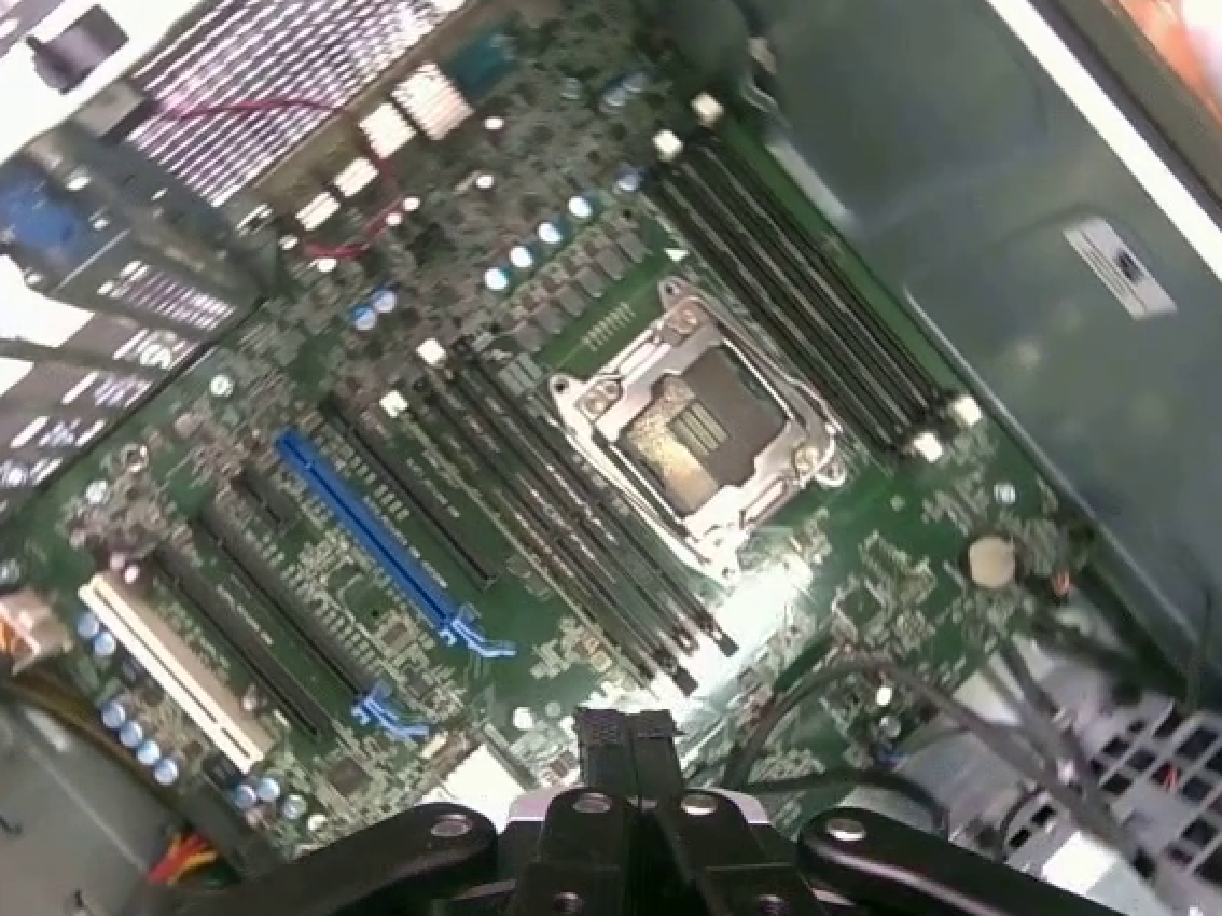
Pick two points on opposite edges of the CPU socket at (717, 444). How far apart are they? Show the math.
Physical span ≈ 8.3 cm
Endpoints: (625, 349), (778, 506)
Span in pixels = √((778 - 625)² + (506 - 349)²) = 219 px
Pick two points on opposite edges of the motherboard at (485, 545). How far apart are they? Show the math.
Physical span ≈ 31.4 cm
Endpoints: (188, 816), (831, 232)
Span in pixels = √((831 - 188)² + (816 - 232)²) = 869 px
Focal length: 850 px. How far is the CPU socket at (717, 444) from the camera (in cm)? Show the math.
Distance from the camera = focal length · physical span / span in pixels = 850 · 8.3 / 219 = 32.2 cm
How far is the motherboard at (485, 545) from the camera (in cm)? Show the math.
Distance from the camera = focal length · physical span / span in pixels = 850 · 31.4 / 869 = 30.7 cm
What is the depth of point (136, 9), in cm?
16.3
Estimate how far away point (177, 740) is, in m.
0.304
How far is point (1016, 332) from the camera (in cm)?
28.3
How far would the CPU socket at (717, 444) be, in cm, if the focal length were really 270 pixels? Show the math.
Distance from the camera = focal length · physical span / span in pixels = 270 · 8.3 / 219 = 10.2 cm
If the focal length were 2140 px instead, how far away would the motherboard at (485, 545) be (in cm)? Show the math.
Distance from the camera = focal length · physical span / span in pixels = 2140 · 31.4 / 869 = 77.3 cm
